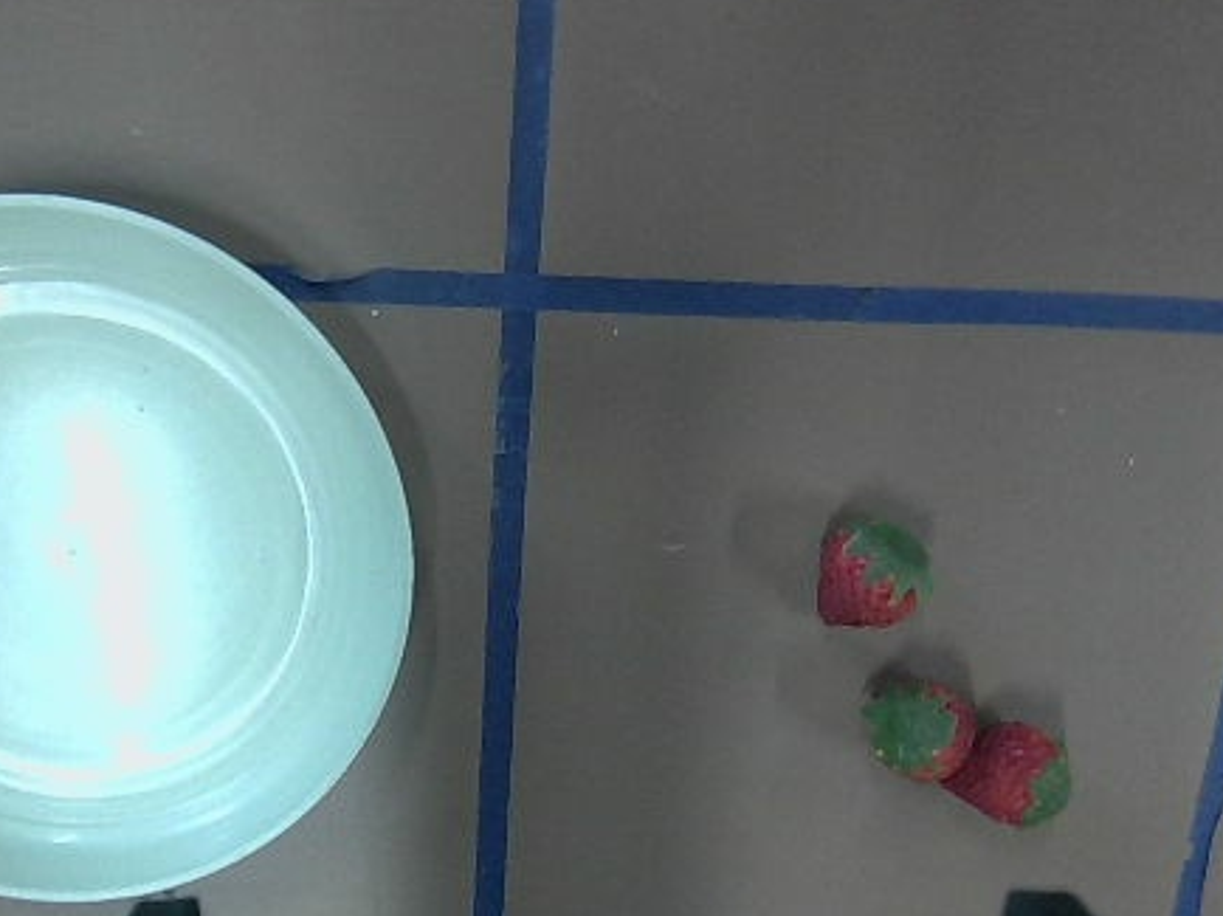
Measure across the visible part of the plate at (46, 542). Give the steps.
True span ≈ 19.6 cm
Edge pixels: (43, 195), (43, 897)
Apparent span = 897 - 195 = 702 px
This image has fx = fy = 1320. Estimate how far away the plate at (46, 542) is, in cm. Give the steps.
Distance = focal length × true span / apparent span = 1320 × 19.6 / 702 = 36.9 cm
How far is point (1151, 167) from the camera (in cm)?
37.2
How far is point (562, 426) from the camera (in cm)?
38.1
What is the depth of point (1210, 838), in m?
0.438
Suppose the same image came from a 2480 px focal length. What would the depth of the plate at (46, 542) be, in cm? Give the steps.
Distance = focal length × true span / apparent span = 2480 × 19.6 / 702 = 69.2 cm
